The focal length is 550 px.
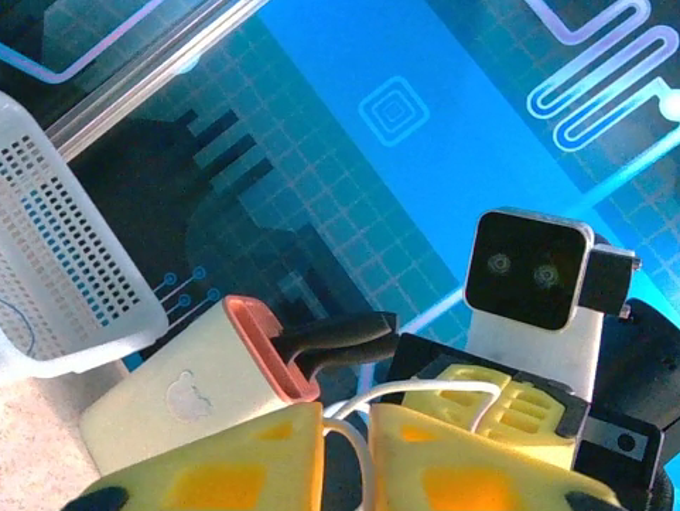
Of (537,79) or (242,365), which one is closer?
(242,365)

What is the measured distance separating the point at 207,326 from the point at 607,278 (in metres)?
0.413

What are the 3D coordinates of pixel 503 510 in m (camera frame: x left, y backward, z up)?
(-0.019, -0.066, -0.030)

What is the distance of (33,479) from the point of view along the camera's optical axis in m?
0.478

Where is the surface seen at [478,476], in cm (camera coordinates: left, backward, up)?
(-1.8, -7.1, -2.8)

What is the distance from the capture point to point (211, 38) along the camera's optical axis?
29.69 inches

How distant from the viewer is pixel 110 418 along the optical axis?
555 mm

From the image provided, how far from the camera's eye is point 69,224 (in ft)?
2.117

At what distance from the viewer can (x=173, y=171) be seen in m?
0.774

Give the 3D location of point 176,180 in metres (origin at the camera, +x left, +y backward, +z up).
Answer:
(0.232, -0.773, 0.106)

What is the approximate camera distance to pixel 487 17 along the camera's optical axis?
2.327 ft

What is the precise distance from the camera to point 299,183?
2.452ft

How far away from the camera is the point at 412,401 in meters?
0.165

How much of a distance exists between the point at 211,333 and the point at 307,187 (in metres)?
0.278

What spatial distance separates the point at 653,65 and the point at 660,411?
578 millimetres

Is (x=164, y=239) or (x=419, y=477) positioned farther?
(x=164, y=239)

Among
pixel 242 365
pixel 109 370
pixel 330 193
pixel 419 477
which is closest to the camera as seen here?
pixel 419 477

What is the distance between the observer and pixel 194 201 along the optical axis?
76.9cm

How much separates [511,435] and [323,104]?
0.648 m

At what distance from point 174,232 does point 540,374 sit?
64.8 cm

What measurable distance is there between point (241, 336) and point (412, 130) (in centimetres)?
36.4

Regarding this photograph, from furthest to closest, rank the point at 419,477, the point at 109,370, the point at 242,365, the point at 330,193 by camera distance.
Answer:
1. the point at 330,193
2. the point at 109,370
3. the point at 242,365
4. the point at 419,477

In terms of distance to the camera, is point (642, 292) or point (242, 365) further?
point (642, 292)
